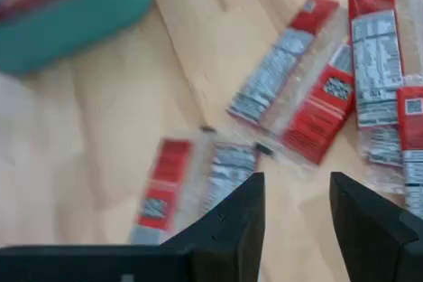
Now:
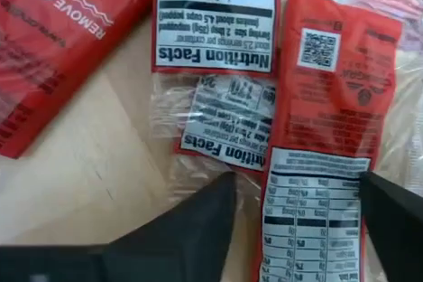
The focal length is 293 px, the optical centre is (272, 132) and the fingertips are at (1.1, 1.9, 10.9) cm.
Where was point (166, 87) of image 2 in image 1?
[364, 135]
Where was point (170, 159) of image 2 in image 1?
[368, 166]
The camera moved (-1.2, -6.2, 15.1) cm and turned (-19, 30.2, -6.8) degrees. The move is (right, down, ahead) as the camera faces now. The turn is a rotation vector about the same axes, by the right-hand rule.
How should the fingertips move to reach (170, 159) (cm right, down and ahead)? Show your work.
In image 1: (368, 166)
Lens distortion: small
Corrected for the turn = (368, 166) rotated by (19, -30.2, 6.8) degrees = (210, 68)
Disparity in y = 68 - 159 = -91 px
Pixels from centre = 68 - 132 = -64 px
Depth = (focal length × move down - pixels from centre × move ahead) / disparity = (293 × (-6.2) - (-64) × 15.1) / (-91) = (-1816.6 - (-966.4)) / (-91) = -850.2 / (-91) = 9.3 cm
Right of the camera = (x - centre x) × depth / focal length = (170 - 272) × 9.3 / 293 = -3.2 cm
Down from the camera = (y - centre y) × depth / focal length = (159 - 132) × 9.3 / 293 = 0.9 cm
Offset = (right, down, depth) - fingertips = (-3.2, 0.9, 9.3) - (1.1, 1.9, 10.9) = (-4.3, -1.0, -1.6) cm
Would closing now pinch that exact spot? maybe
